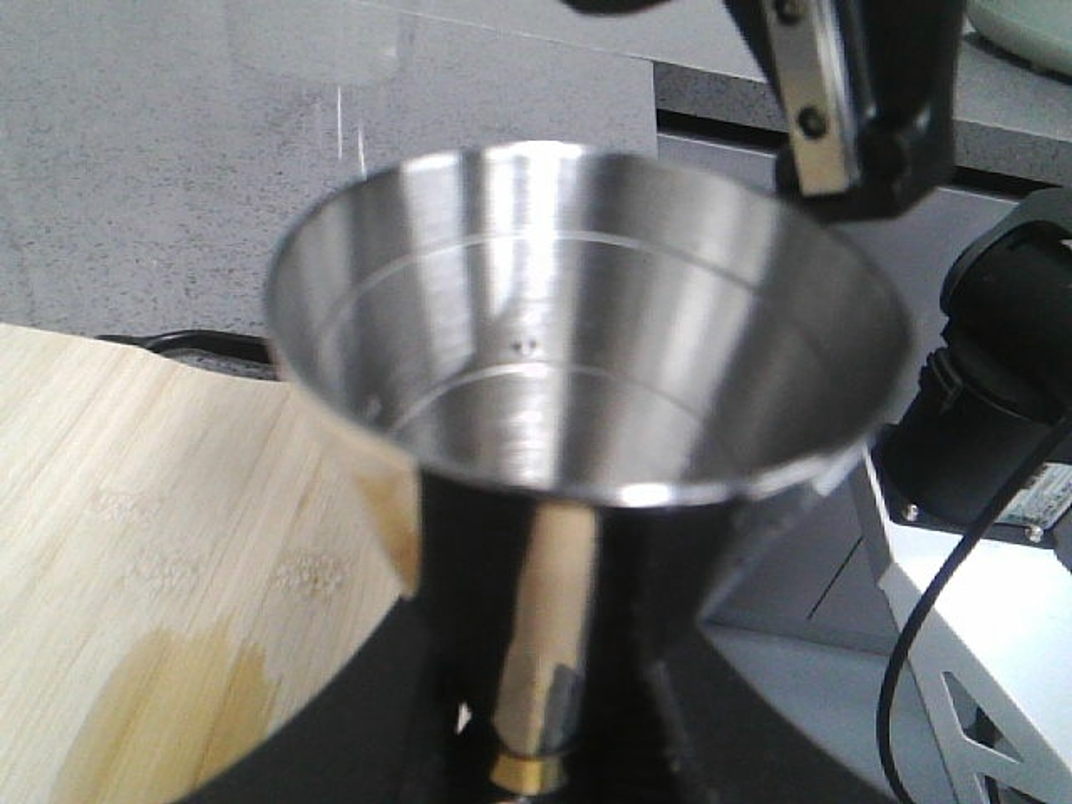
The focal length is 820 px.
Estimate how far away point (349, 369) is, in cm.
9.3
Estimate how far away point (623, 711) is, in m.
0.076
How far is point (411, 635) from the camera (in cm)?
8.1
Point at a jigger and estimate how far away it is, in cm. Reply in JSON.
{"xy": [582, 367], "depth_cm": 11.7}
